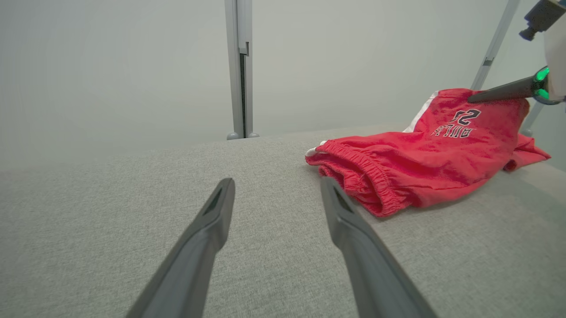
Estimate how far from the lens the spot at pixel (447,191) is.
Roughly 0.226 meters from the viewpoint.

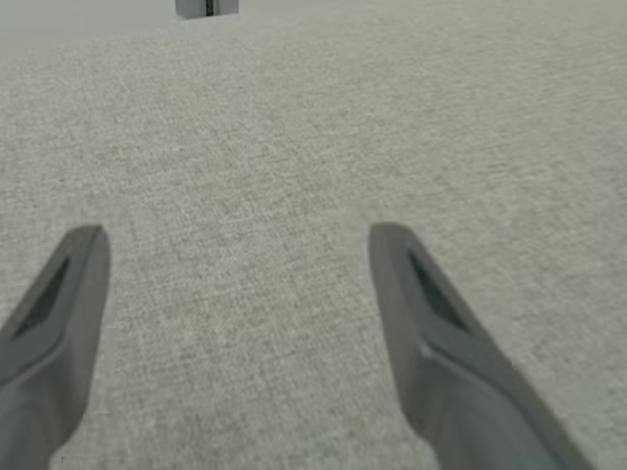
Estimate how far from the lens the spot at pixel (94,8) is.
Roughly 0.594 meters from the viewpoint.

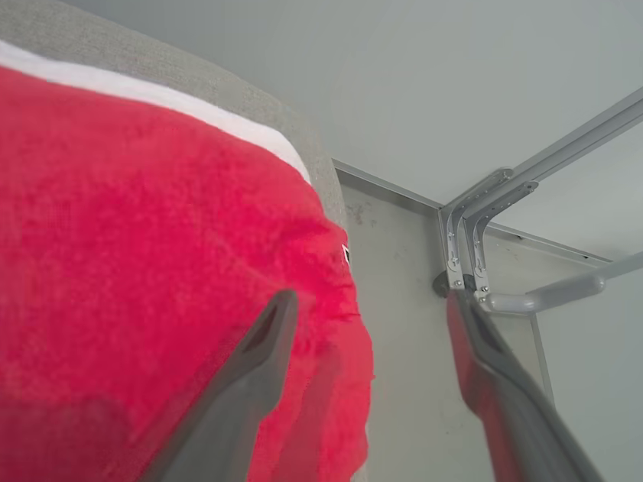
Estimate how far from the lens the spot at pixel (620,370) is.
Roughly 0.657 meters from the viewpoint.

